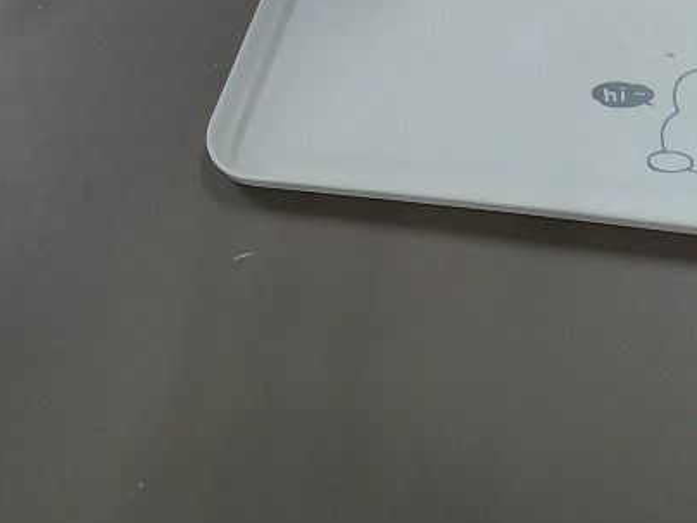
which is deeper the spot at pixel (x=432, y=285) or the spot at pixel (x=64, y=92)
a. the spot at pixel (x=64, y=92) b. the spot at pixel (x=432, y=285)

a

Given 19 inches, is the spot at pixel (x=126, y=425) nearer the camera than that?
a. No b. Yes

b

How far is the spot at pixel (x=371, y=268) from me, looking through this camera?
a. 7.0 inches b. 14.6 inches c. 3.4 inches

b

